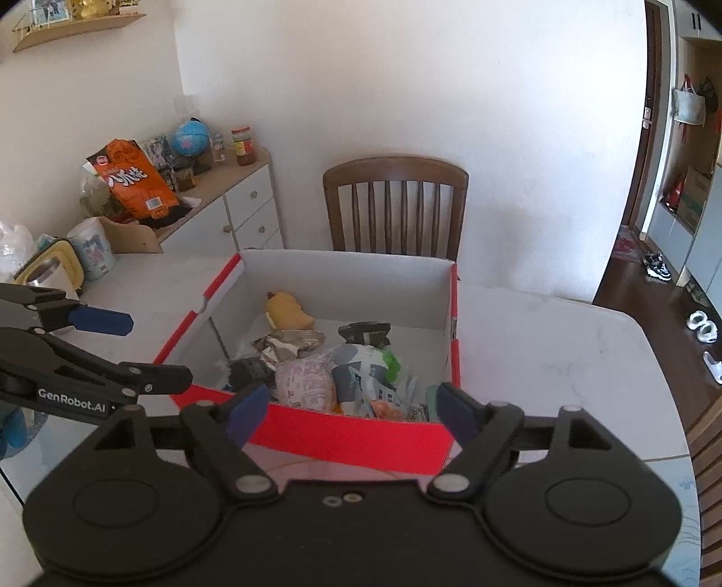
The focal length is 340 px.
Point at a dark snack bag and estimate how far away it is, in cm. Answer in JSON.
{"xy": [359, 333], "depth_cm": 36.9}
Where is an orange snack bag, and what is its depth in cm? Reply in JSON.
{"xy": [121, 164], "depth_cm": 54.9}
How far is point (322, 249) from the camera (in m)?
1.301
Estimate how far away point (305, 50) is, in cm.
81.4
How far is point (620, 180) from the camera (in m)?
0.788
